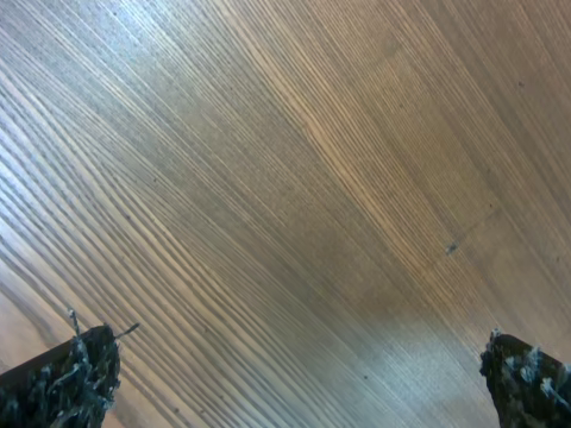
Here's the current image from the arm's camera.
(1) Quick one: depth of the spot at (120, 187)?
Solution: Around 10.8 in.
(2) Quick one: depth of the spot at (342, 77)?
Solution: Around 11.2 in.
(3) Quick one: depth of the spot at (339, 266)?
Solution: Around 12.4 in.
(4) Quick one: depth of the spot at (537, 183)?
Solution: Around 13.1 in.
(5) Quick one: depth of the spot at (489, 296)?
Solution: Around 13.7 in.
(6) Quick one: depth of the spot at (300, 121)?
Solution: Around 11.3 in.
